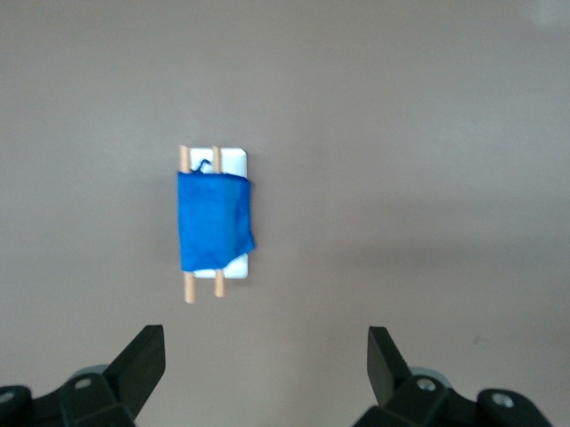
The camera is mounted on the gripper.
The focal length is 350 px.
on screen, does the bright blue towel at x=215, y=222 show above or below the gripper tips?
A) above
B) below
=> A
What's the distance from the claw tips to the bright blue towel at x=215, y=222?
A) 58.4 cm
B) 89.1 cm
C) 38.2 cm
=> C
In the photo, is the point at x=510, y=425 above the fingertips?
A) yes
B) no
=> B
